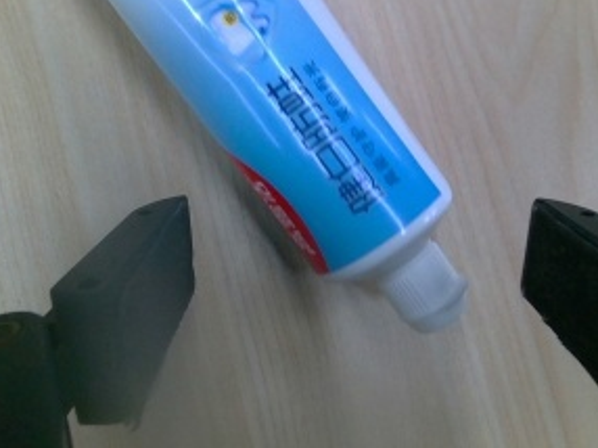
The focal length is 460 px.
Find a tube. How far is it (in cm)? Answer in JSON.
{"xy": [293, 112], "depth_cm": 9.3}
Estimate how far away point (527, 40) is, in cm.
13.9
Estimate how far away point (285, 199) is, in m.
0.099
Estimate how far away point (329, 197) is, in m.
0.095
